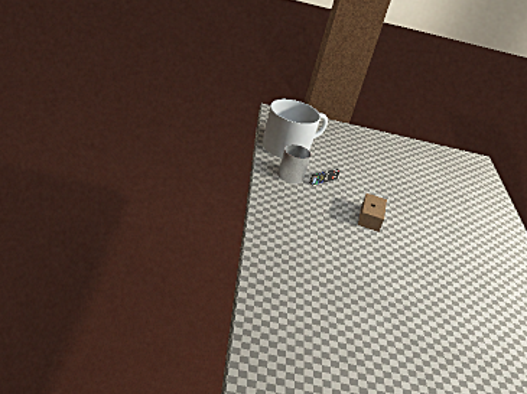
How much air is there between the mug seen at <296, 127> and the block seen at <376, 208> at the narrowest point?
6.3 inches

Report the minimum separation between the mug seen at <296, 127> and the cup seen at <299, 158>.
1.3 inches

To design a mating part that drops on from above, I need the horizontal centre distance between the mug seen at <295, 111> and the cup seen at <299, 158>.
4.2 inches

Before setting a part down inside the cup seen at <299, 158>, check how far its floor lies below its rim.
2.0 inches

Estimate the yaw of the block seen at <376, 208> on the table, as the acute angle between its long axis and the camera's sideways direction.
77°

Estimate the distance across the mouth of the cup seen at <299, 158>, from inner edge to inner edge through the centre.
1.9 inches

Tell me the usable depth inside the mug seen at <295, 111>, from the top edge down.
3.1 inches

